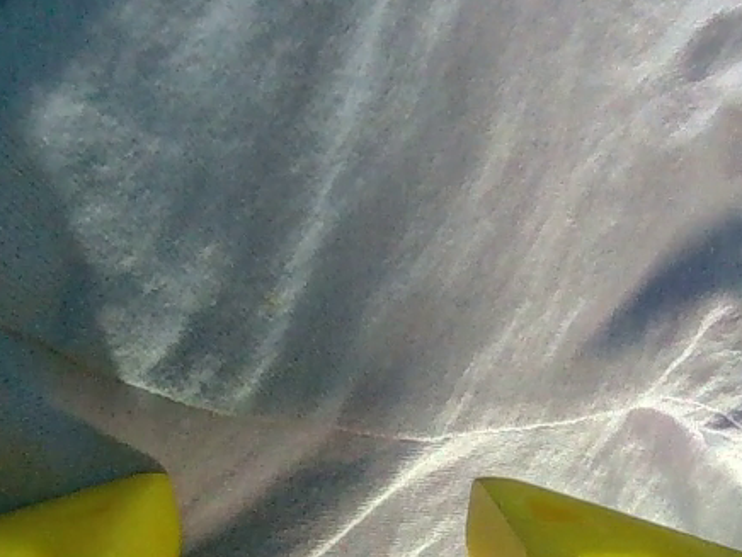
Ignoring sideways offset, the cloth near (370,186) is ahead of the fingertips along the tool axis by 28 mm.
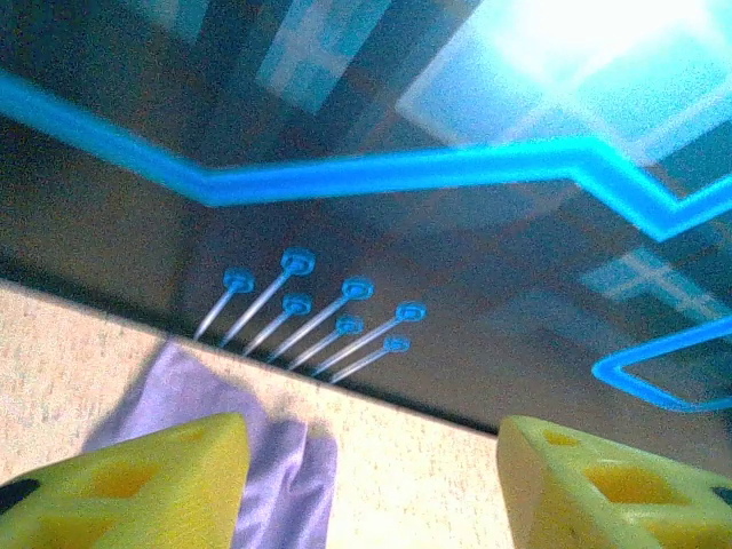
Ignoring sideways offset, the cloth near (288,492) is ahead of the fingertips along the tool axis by 128 mm.
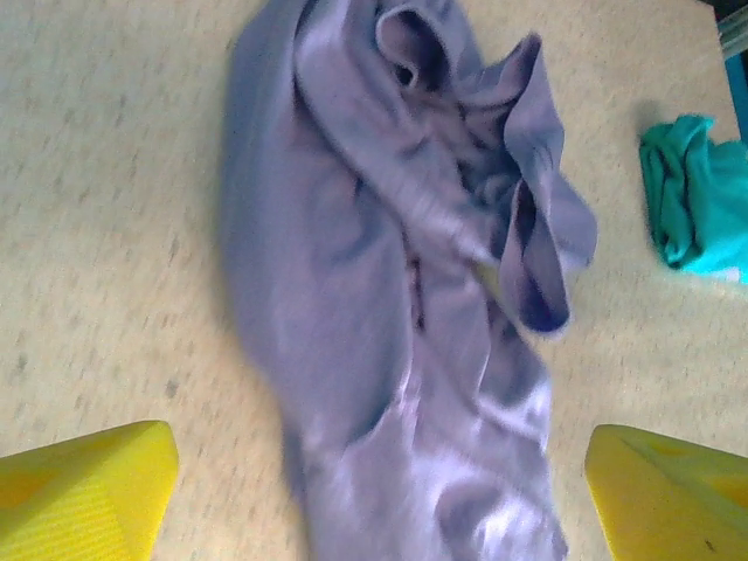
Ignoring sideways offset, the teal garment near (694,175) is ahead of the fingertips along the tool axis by 347 mm.
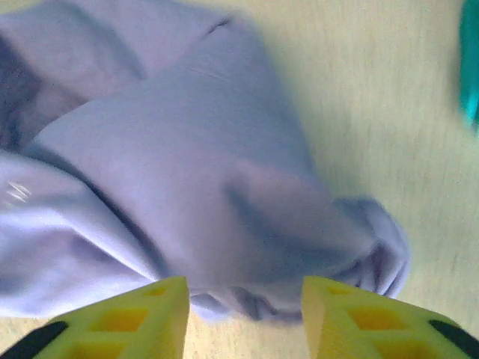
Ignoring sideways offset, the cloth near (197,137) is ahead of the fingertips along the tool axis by 151 mm.
